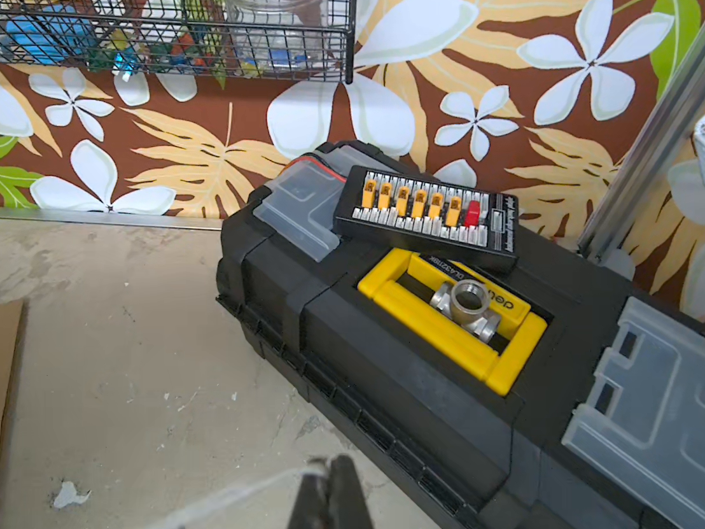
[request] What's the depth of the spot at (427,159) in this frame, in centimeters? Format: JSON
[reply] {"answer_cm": 56.6}
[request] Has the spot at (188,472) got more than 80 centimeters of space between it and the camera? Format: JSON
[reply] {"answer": false}
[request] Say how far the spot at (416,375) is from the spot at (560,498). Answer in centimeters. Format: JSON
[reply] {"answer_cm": 9.8}
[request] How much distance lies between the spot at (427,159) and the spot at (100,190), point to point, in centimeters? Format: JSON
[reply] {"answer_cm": 48.0}
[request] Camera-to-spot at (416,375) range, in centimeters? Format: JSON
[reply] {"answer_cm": 29.2}
